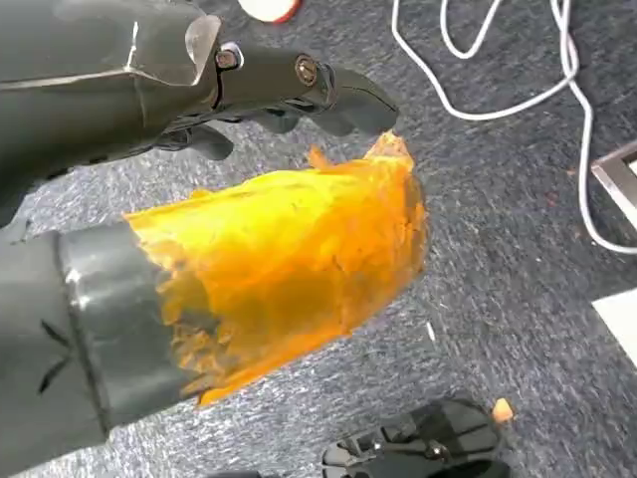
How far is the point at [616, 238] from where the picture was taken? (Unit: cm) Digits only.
52.4
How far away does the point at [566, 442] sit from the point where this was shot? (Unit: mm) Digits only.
504
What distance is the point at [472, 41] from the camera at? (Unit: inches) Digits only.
25.2
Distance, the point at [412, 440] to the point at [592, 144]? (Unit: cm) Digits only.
43.5
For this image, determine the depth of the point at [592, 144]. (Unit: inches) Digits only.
21.8
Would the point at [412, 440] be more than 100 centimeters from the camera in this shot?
No.
